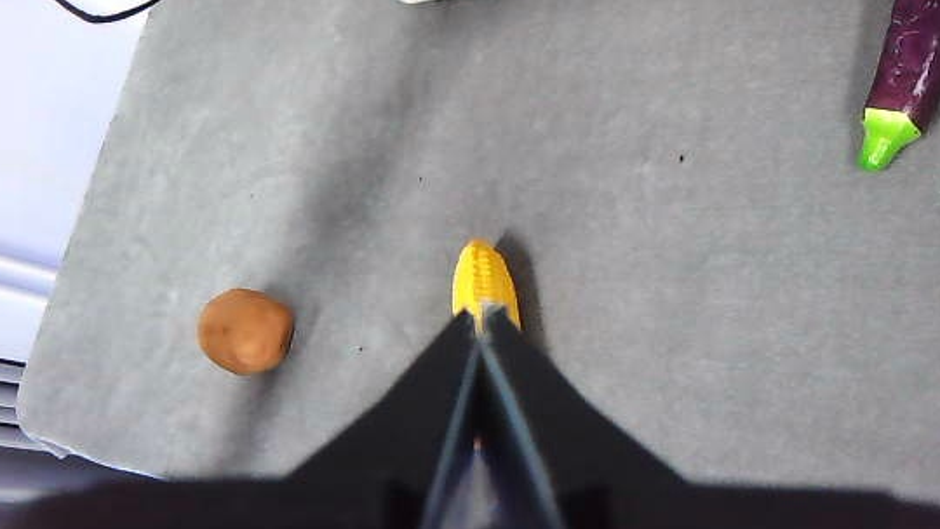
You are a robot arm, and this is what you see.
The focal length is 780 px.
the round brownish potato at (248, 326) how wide About 7.3cm
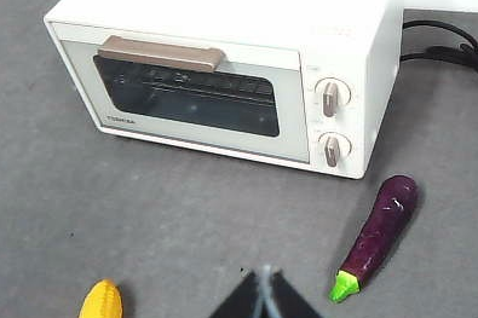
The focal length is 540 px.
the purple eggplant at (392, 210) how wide About 3.5cm
